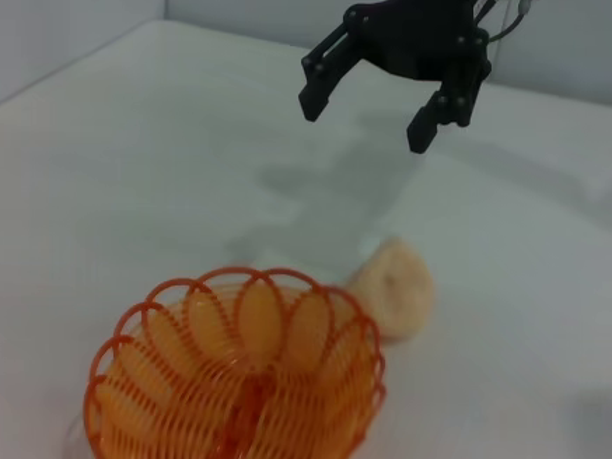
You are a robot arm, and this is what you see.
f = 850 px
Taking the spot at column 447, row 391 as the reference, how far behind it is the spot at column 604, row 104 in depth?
0.451 m

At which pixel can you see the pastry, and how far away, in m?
column 392, row 288, 0.498 m

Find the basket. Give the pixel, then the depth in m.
column 238, row 417, 0.433 m

